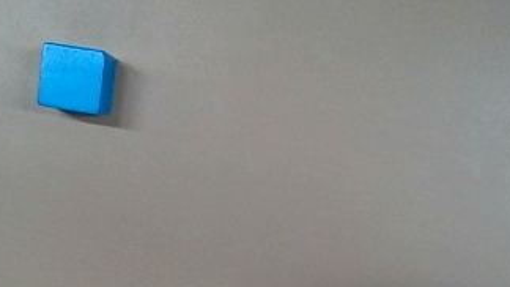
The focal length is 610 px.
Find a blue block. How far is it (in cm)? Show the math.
Pixel: (79, 76)
Edge pixels: (73, 113), (81, 48)
Apparent size = √((81 − 73)² + (113 − 48)²) = 65 px
Real size ≈ 5.0 cm
Depth = focal length × real size ÷ apparent size = 610 × 5.0 ÷ 65 = 46.9 cm
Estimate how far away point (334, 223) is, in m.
0.533
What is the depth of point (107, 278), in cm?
54.8
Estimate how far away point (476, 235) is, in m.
0.531
